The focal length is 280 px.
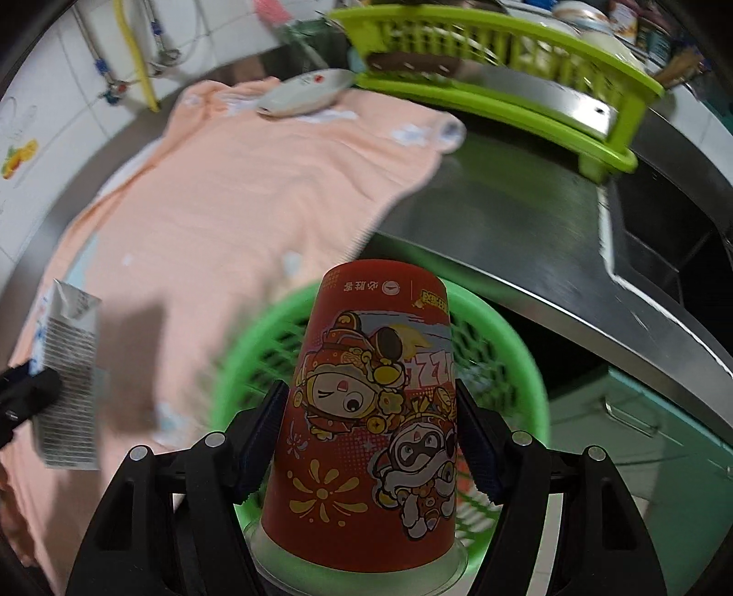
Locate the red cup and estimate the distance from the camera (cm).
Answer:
[367,413], 8.1 cm

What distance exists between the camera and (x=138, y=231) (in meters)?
0.285

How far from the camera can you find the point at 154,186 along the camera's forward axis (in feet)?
1.112

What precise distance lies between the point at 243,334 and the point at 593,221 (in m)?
0.371

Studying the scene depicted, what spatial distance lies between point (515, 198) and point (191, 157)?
0.478 meters

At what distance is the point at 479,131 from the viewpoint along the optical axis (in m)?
0.302

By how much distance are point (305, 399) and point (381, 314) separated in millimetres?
38

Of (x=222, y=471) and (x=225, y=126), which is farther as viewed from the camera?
(x=225, y=126)

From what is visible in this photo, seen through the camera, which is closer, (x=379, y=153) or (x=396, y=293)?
(x=396, y=293)

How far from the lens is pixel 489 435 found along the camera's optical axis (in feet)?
0.257

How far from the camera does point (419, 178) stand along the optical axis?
24.5cm

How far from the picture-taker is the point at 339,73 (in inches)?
15.32

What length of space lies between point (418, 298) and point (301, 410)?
58 mm

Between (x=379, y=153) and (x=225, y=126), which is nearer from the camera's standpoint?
(x=379, y=153)

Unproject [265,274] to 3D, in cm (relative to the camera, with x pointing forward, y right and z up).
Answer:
(22.7, -8.4, 3.1)

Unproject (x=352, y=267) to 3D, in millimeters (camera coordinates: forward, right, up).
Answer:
(108, -5, 17)

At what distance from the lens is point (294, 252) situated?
0.243m

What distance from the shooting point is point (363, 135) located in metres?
0.275
